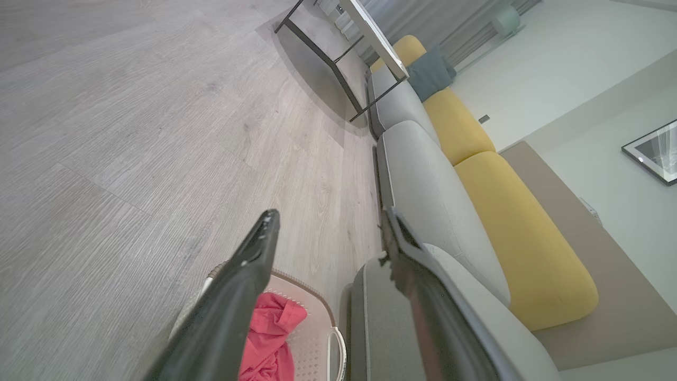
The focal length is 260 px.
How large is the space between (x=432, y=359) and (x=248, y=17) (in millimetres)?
1718

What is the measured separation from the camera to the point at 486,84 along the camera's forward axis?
9.908 feet

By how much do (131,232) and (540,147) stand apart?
2.916 m

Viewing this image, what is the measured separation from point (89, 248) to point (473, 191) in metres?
1.915

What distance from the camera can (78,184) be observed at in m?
0.451

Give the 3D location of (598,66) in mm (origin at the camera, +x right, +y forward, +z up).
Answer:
(2305, 2135, 1004)

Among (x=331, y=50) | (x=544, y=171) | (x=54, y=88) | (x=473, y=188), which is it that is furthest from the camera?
(x=331, y=50)

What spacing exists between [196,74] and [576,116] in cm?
281.3

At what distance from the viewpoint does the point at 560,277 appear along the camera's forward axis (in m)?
1.183

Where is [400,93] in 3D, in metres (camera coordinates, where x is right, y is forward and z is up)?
(0.507, 2.051, 0.696)

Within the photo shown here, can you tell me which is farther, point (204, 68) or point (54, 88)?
point (204, 68)

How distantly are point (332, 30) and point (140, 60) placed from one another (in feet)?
9.158

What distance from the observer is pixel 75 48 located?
574 millimetres

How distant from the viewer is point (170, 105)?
27.61 inches

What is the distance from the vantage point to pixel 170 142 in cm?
64.1

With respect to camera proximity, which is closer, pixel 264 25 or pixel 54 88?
pixel 54 88

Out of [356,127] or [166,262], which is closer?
[166,262]

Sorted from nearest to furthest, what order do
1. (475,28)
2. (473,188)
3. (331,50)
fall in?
(473,188), (331,50), (475,28)

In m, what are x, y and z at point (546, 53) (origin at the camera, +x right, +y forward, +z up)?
(2.255, 2.673, 1.374)

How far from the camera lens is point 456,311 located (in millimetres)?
67

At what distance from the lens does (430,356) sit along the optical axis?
0.215 ft

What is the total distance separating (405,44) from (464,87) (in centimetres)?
102.4

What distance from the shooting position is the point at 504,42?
10.938 feet
